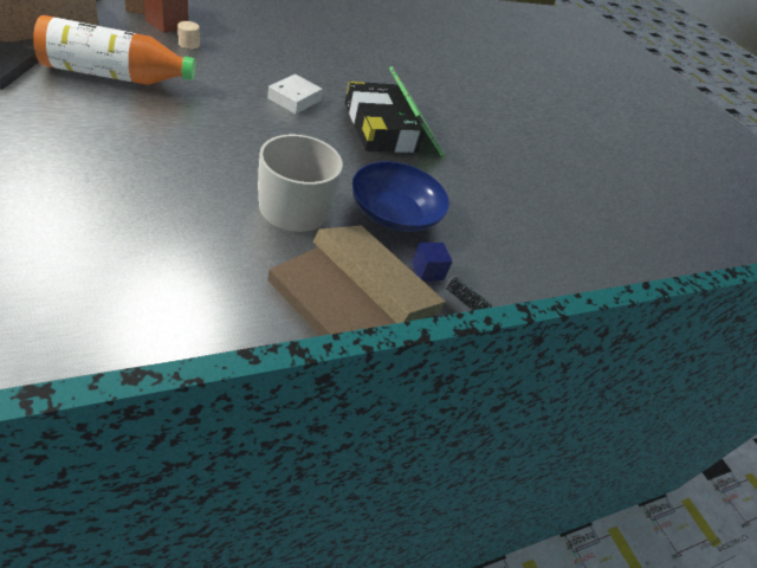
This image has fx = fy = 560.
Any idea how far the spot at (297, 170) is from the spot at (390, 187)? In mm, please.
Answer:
about 129 millimetres
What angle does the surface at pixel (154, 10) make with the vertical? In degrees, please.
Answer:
about 0 deg
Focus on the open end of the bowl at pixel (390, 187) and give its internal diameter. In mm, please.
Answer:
about 124 millimetres
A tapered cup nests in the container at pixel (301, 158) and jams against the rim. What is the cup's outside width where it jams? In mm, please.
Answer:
about 87 millimetres
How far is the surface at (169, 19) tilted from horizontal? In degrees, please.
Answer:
about 90 deg
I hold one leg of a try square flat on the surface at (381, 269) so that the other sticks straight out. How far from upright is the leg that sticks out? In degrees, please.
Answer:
about 20 deg
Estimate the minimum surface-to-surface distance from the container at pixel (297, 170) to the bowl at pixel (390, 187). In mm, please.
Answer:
about 22 millimetres
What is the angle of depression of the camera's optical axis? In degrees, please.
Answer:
about 45 deg
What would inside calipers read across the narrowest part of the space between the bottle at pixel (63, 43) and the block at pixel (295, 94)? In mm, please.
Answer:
about 105 millimetres
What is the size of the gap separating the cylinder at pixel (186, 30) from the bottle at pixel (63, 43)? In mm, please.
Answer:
about 91 millimetres
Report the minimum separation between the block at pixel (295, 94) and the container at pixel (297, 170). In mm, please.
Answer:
about 172 millimetres
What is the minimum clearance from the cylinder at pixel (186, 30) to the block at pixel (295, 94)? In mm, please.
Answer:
about 166 millimetres
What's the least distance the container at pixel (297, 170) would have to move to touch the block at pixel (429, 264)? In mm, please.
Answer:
about 114 millimetres
